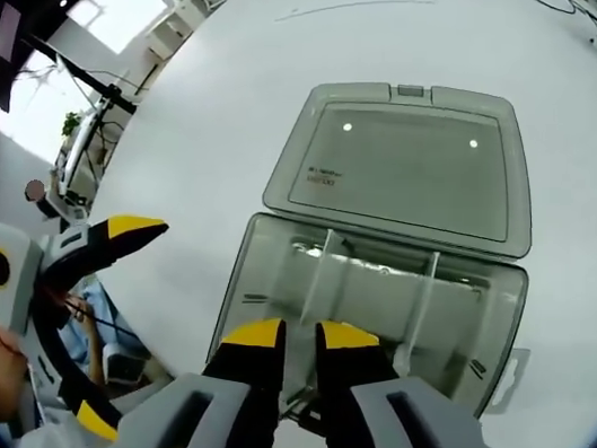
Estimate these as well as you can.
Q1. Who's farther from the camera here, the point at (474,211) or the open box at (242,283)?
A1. the open box at (242,283)

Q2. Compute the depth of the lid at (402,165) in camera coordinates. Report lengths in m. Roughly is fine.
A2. ~0.14 m

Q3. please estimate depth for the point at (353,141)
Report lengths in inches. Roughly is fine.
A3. ~6 in

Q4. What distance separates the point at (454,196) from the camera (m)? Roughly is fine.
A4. ~0.12 m

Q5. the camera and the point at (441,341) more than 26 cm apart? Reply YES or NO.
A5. NO

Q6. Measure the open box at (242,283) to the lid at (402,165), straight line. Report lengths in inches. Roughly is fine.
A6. ~5 in

